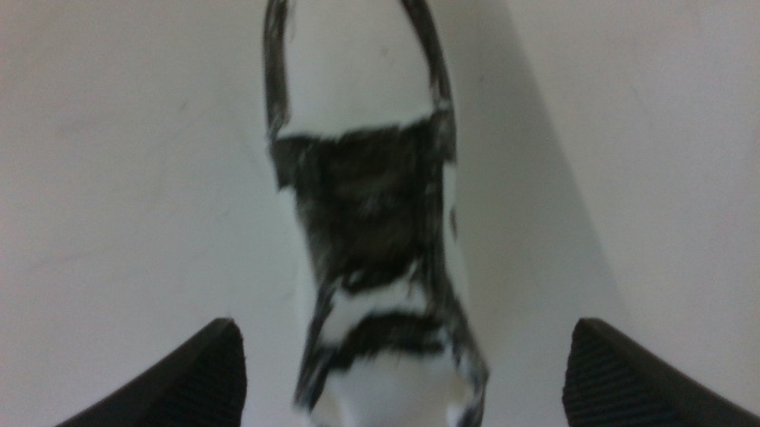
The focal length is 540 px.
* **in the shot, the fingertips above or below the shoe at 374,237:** below
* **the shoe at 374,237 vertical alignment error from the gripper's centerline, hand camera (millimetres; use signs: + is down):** -23
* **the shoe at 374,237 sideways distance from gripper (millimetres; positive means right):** -8
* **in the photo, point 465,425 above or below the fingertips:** below
